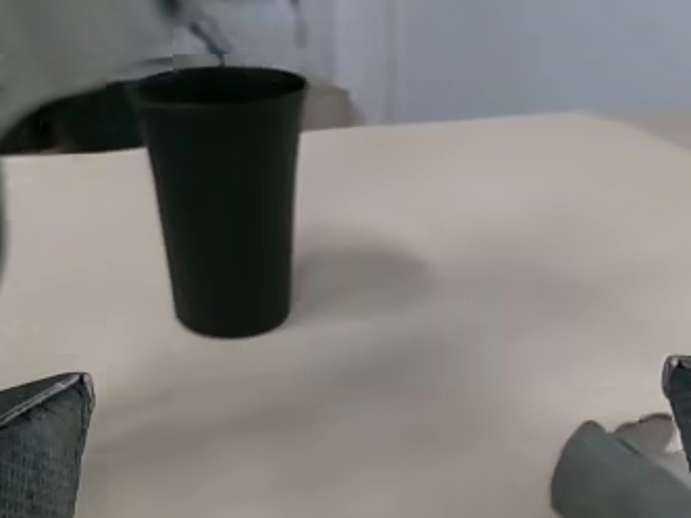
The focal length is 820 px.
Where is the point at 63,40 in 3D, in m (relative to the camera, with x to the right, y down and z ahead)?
(-0.073, -0.056, 0.212)

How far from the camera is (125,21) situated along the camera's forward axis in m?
0.22

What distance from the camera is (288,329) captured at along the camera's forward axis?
15.92 inches

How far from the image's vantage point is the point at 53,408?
8.6cm

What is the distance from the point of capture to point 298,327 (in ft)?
1.33

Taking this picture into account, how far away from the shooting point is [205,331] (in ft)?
1.29

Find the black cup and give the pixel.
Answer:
(227, 196)

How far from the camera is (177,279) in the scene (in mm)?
389

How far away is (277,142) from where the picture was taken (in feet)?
1.18

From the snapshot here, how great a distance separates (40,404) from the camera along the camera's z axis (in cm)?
8.3
